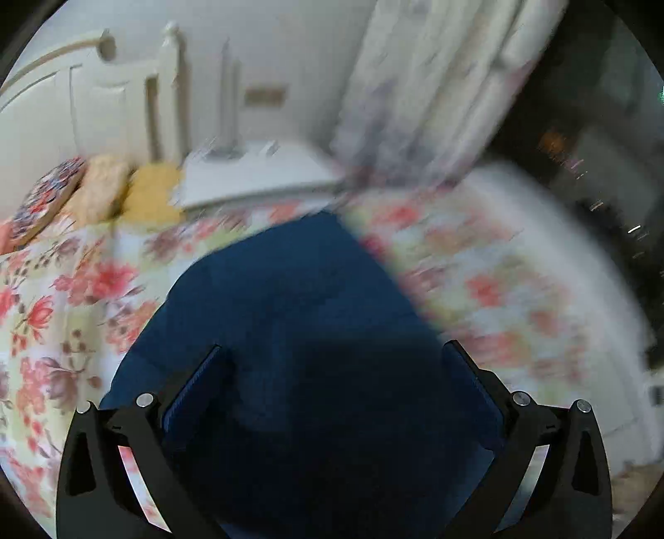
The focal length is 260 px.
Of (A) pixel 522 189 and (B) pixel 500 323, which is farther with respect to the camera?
(A) pixel 522 189

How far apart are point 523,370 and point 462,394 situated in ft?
1.084

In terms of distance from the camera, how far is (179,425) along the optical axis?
63mm

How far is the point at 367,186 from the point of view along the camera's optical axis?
0.960 m

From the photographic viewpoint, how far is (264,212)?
0.420 m

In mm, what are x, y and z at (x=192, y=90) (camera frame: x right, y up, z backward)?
(-534, 697, -671)

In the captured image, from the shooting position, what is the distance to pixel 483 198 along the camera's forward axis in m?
0.588

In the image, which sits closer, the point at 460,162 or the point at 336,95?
the point at 460,162

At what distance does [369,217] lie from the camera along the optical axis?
46.3 centimetres

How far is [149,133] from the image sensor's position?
2.214 ft

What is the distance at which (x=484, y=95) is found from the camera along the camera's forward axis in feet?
1.341

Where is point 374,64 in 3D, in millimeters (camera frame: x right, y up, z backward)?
(140, 716, -647)

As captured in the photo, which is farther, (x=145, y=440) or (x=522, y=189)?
(x=522, y=189)

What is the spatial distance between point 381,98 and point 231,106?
1.916 feet

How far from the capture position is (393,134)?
0.795 metres

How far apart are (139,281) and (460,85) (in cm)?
84.6

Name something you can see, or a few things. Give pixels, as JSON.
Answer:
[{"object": "navy garment", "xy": [291, 299]}, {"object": "bed", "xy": [75, 299]}]

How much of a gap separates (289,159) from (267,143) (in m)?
0.190
